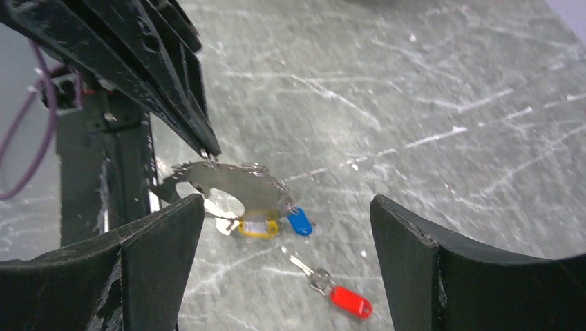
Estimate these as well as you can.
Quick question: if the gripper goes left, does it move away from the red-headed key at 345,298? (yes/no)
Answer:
Yes.
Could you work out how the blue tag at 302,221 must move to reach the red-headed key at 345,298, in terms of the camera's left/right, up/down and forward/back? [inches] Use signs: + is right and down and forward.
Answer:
1.9, 3.2, -1.0
